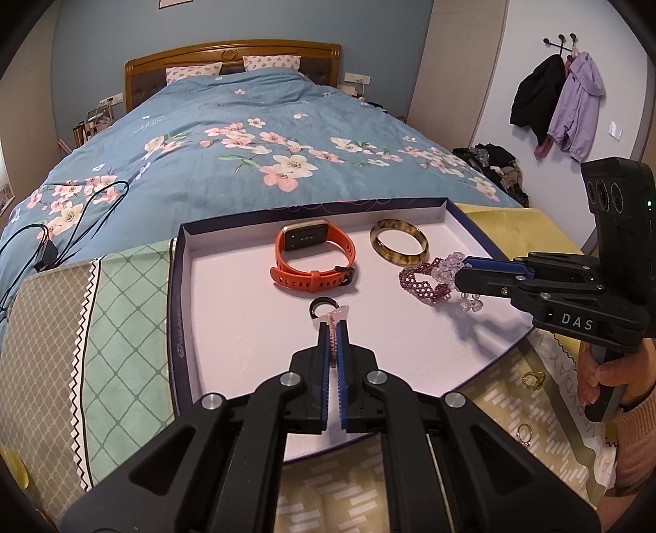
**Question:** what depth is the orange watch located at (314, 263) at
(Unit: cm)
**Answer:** 21.7

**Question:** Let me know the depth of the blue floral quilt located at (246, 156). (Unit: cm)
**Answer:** 45.7

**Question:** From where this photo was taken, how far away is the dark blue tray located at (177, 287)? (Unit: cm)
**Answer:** 15.2

